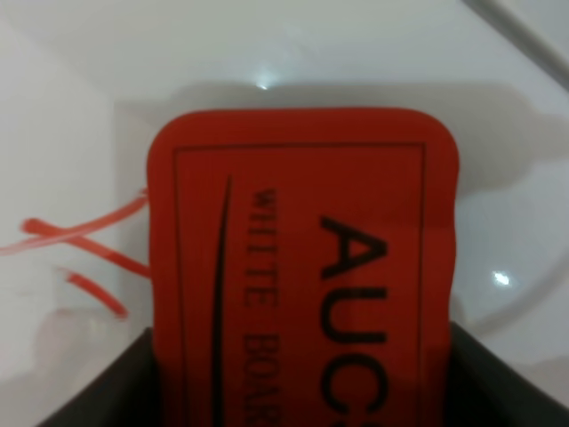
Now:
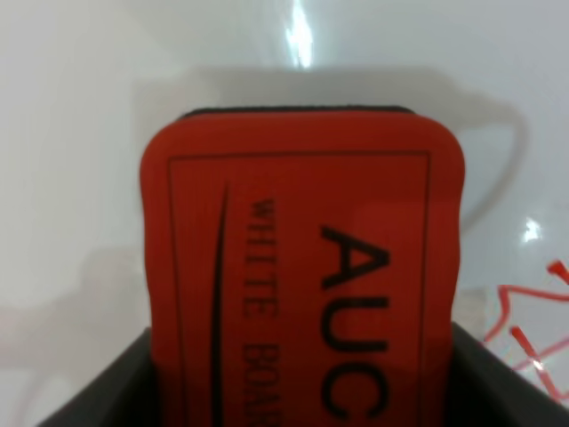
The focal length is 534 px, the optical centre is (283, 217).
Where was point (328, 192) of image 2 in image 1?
moved
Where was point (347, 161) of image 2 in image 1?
moved
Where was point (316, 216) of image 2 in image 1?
moved
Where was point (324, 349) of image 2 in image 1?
moved
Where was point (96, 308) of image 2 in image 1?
out of view
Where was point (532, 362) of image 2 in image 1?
out of view
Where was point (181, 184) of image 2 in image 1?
moved
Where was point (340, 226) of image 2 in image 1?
moved
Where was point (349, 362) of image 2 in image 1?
moved
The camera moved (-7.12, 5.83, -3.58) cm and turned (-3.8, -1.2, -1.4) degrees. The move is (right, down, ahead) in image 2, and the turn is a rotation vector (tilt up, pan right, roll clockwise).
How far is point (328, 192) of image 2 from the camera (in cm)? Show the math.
Match in image 1: it moved, so can't triangulate
Depth ≈ 8.9 cm
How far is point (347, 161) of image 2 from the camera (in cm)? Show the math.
Match in image 1: it moved, so can't triangulate
Depth ≈ 8.8 cm
